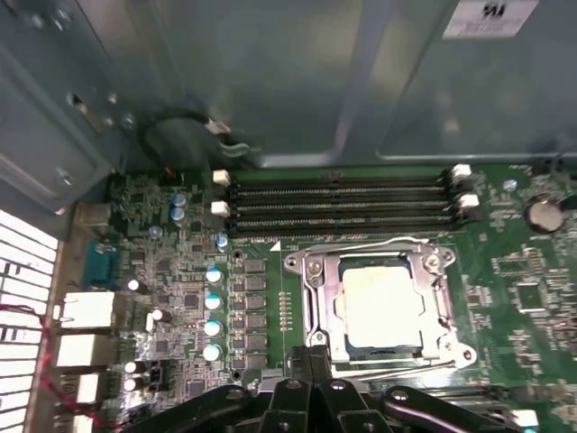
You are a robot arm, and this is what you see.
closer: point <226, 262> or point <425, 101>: point <425, 101>
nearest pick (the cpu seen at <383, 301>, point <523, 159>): cpu seen at <383, 301>
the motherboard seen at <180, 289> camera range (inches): 8.2
